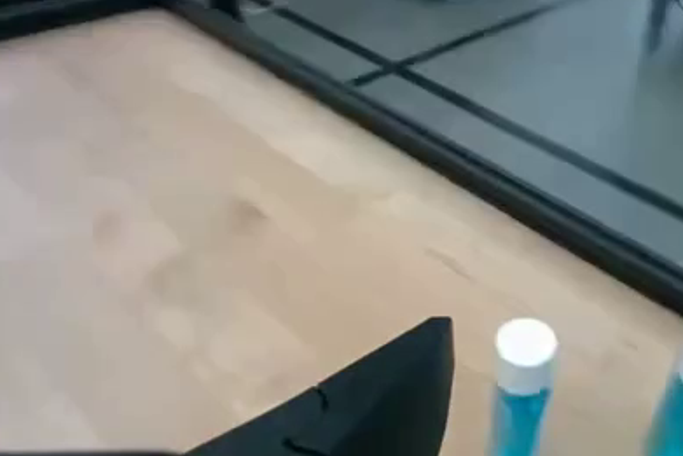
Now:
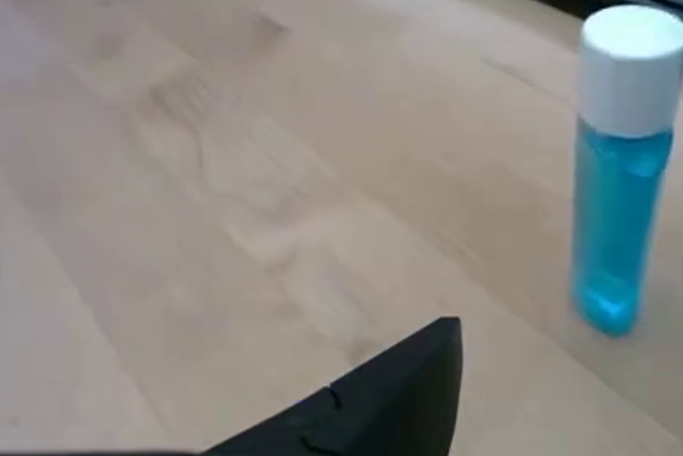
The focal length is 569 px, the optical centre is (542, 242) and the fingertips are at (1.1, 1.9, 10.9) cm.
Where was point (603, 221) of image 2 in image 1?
[509, 432]
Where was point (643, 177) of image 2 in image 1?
[534, 411]
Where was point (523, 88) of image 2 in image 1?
[455, 276]
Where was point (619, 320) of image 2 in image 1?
out of view
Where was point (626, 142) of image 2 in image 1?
[522, 398]
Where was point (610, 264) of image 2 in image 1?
out of view
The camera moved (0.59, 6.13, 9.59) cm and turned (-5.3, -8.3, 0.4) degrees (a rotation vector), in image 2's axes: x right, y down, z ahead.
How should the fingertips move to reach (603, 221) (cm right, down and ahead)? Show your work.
In image 1: (509, 432)
Lens distortion: small
Corrected for the turn = (509, 432) rotated by (5.3, 8.3, -0.4) degrees = (593, 375)
Parallax in y = 375 − 221 = 154 px
Pixels from centre = 375 − 242 = 133 px
Depth = (focal length × move down − pixels from centre × move ahead) / parallax = (569 × 6.13 − 133 × 9.59) / 154 = (3487.97 − 1275.47) / 154 = 2212.5 / 154 = 14.4 cm
Right of the camera = (x − centre x) × depth / focal length = (603 − 542) × 14.4 / 569 = 1.5 cm
Down from the camera = (y − centre y) × depth / focal length = (221 − 242) × 14.4 / 569 = -0.5 cm
Offset = (right, down, depth) − fingertips = (1.5, -0.5, 14.4) − (1.1, 1.9, 10.9) = (0.4, -2.4, 3.5) cm
Between the fingers? no
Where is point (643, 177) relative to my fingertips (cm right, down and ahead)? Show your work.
In image 1: (534, 411)
Lens distortion: small
Corrected for the turn = (534, 411) rotated by (5.3, 8.3, -0.4) degrees = (617, 356)
Parallax in y = 356 − 177 = 179 px
Pixels from centre = 356 − 242 = 114 px
Depth = (focal length × move down − pixels from centre × move ahead) / parallax = (569 × 6.13 − 114 × 9.59) / 179 = (3487.97 − 1093.26) / 179 = 2394.71 / 179 = 13.4 cm
Right of the camera = (x − centre x) × depth / focal length = (643 − 542) × 13.4 / 569 = 2.4 cm
Down from the camera = (y − centre y) × depth / focal length = (177 − 242) × 13.4 / 569 = -1.5 cm
Offset = (right, down, depth) − fingertips = (2.4, -1.5, 13.4) − (1.1, 1.9, 10.9) = (1.3, -3.4, 2.5) cm
Between the fingers? no
